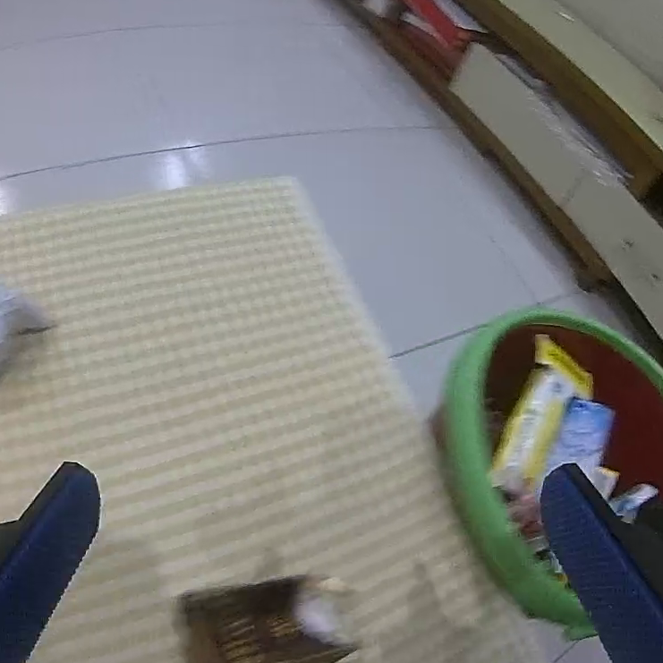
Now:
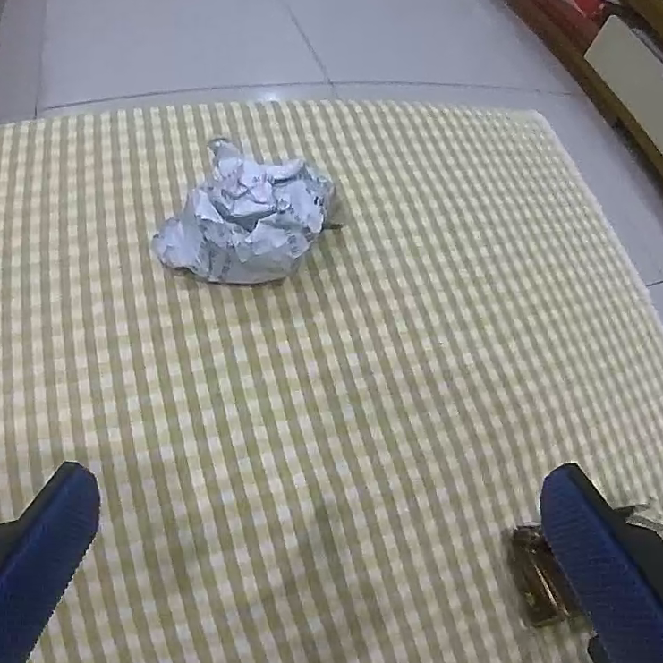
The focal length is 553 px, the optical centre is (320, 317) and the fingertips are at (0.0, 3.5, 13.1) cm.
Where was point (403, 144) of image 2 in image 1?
[143, 236]
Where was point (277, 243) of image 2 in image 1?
out of view
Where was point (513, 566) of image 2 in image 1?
[180, 629]
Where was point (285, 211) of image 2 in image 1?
out of view
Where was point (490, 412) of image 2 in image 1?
[174, 488]
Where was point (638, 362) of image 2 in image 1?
[361, 427]
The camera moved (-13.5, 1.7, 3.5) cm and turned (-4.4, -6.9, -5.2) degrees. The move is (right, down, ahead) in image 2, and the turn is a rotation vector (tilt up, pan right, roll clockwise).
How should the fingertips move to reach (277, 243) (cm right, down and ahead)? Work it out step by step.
Match in image 1: out of view, so can't triangulate
Estimated depth ≈ 23.4 cm
Right of the camera = (x - centre x) * depth / focal length = (277 - 320) * 23.4 / 553 = -1.8 cm
Down from the camera = (y - centre y) * depth / focal length = (243 - 317) * 23.4 / 553 = -3.1 cm
From the fingertips = (right, down, depth) - fingertips = (-1.8, -3.1, 23.4) - (0.0, 3.5, 13.1) = (-1.8, -6.6, 10.3) cm
Between the fingers? no
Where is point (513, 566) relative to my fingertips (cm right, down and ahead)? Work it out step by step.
Match in image 1: (180, 629)
Lens distortion: too large to triangulate
Estimated depth ≈ 22.2 cm
Right of the camera ≈ 8.7 cm
Down from the camera ≈ 11.3 cm
From the fingertips = (right, down, depth) - fingertips = (8.7, 11.3, 22.2) - (0.0, 3.5, 13.1) = (8.7, 7.8, 9.1) cm
Between the fingers? no
